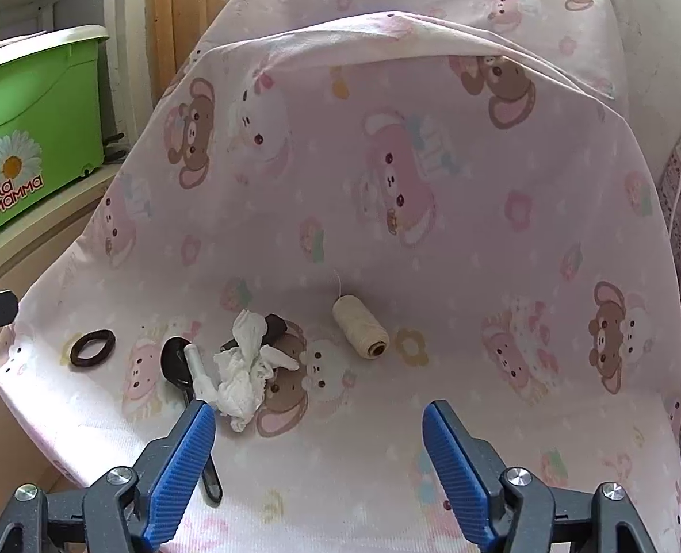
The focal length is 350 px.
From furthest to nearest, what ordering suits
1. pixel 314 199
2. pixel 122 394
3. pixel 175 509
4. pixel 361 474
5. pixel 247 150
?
pixel 314 199, pixel 247 150, pixel 122 394, pixel 361 474, pixel 175 509

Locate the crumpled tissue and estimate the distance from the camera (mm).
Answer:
[243, 374], 203 mm

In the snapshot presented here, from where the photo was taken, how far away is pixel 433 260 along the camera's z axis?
0.780ft

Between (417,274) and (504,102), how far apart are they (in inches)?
5.17

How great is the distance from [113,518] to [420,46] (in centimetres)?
24.2

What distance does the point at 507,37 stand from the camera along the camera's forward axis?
270 mm

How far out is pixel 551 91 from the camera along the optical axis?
0.524 ft

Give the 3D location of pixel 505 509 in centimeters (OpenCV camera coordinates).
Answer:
(4.0, 5.3, 6.3)

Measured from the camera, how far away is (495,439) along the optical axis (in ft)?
0.615

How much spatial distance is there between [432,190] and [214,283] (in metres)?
0.189

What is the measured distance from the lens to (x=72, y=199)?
429 mm

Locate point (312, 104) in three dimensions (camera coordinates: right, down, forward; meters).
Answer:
(-0.018, -0.120, 0.225)

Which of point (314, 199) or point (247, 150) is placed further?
point (314, 199)

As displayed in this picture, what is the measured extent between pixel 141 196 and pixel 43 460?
564 millimetres

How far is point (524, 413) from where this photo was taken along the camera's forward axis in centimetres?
20.3

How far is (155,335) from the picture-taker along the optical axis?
243 millimetres

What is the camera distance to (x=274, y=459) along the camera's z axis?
0.568 feet

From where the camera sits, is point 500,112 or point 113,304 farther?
point 113,304
